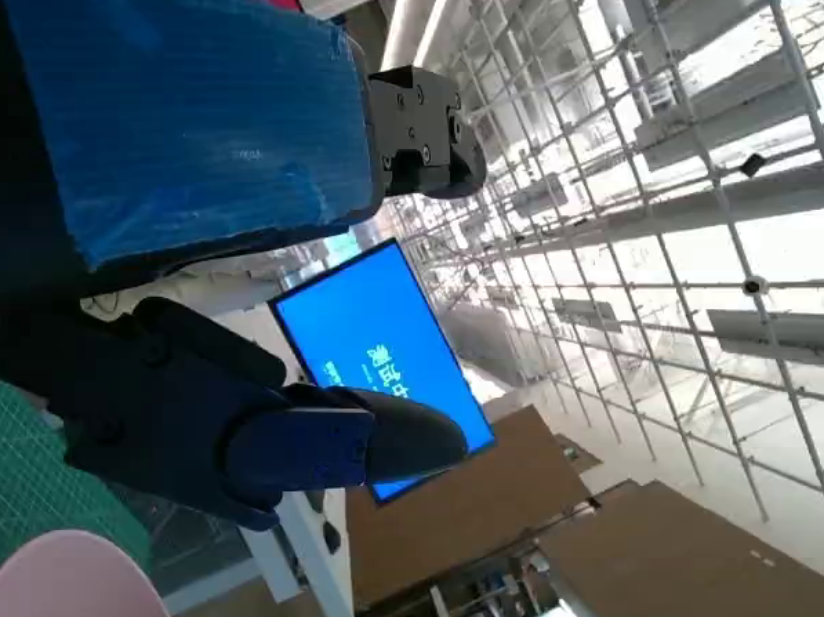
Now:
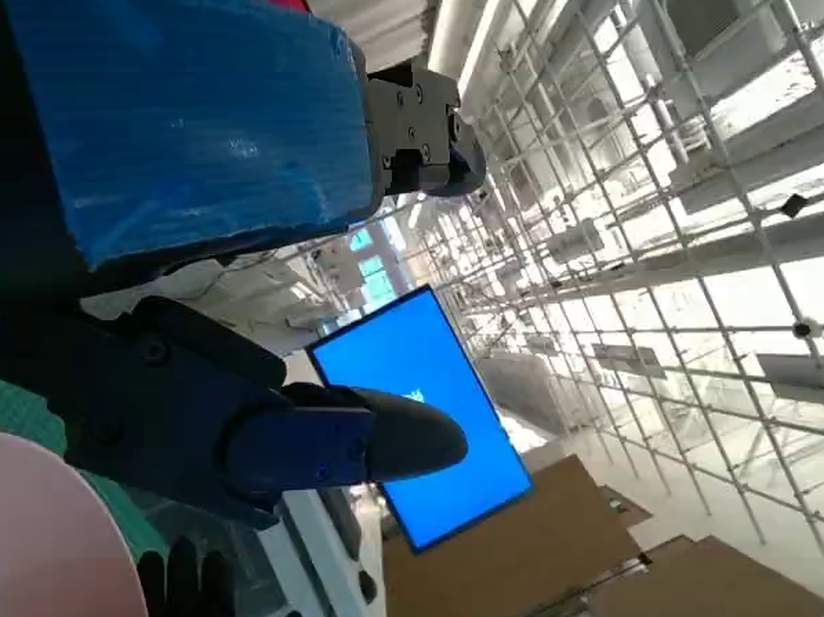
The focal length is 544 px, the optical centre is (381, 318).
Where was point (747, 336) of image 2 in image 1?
[699, 292]
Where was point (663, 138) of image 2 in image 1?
[630, 93]
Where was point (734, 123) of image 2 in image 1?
[701, 79]
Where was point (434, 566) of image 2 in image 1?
[395, 513]
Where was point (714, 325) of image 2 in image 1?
[669, 281]
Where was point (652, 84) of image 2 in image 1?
[622, 36]
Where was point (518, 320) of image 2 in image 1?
[481, 274]
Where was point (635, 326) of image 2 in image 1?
[594, 281]
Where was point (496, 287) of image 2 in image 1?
[459, 241]
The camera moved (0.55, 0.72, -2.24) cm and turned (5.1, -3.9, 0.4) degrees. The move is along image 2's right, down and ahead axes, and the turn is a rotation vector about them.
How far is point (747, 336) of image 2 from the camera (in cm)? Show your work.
In image 1: (699, 292)
Lens distortion: small
Corrected for the turn = (699, 292) rotated by (-5.1, 3.9, -0.4) degrees = (751, 338)
Shift in x = 751 - 747 = 4 px, too small to triangulate
Estimated depth ≈ 324.3 cm
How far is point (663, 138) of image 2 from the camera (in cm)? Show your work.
In image 1: (630, 93)
Lens distortion: small
Corrected for the turn = (630, 93) rotated by (-5.1, 3.9, -0.4) degrees = (666, 140)
Shift in x = 666 - 663 = 3 px, too small to triangulate
Estimated depth ≈ 313.1 cm
